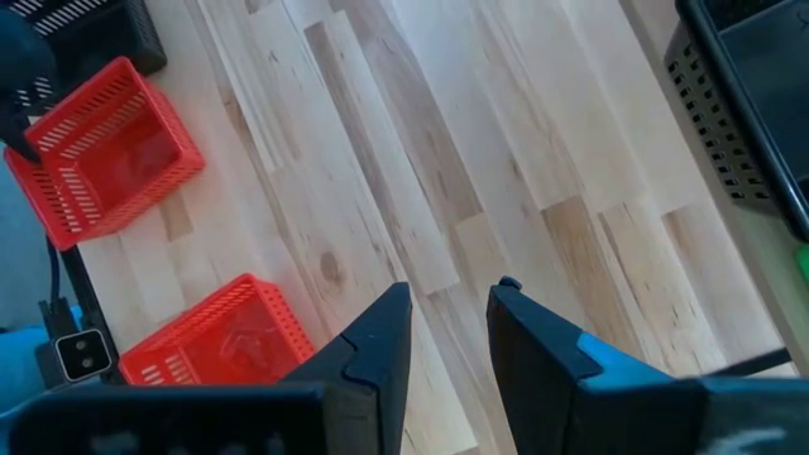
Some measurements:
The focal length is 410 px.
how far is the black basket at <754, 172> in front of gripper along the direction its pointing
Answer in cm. 6.7
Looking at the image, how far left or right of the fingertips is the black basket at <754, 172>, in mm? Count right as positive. 129
